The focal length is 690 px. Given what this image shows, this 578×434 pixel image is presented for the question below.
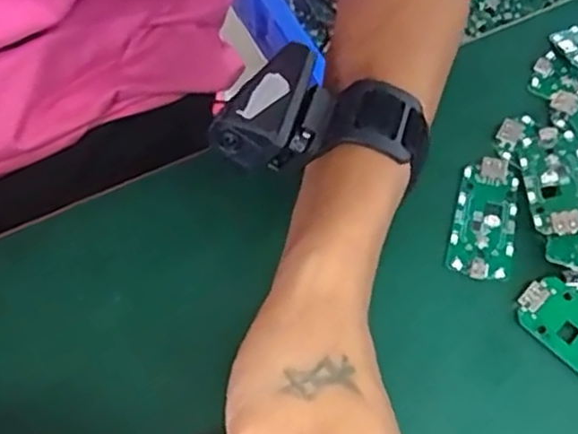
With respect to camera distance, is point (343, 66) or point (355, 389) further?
point (343, 66)

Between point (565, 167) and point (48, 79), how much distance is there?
0.309m

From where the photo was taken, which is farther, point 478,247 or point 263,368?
point 478,247

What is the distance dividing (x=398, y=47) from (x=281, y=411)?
0.177 m

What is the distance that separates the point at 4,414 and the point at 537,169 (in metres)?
0.276

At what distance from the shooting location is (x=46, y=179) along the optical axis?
466mm

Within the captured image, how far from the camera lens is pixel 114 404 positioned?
32.5cm

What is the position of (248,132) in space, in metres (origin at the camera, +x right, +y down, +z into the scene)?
(-0.016, -0.035, 0.288)

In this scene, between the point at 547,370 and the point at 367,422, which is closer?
the point at 367,422

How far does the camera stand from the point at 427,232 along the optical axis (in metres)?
0.343

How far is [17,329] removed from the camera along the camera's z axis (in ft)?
1.088

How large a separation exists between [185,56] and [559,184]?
11.02 inches

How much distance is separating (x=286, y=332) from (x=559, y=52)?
0.241m

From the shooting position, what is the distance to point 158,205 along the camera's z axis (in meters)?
0.336

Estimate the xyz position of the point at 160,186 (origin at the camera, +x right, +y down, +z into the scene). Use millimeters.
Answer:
(-61, -14, 335)

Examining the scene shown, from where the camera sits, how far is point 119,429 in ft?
1.056

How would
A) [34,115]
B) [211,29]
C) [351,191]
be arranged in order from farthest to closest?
[211,29] → [34,115] → [351,191]

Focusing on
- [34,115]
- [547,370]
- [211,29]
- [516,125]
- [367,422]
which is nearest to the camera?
[367,422]

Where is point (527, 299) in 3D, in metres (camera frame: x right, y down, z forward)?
(0.113, 0.039, 0.324)

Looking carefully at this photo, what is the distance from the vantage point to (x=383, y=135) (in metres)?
0.285

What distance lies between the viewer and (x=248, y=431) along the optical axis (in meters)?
0.231

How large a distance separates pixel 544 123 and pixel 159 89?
0.820ft

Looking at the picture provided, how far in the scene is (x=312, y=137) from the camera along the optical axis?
300 mm
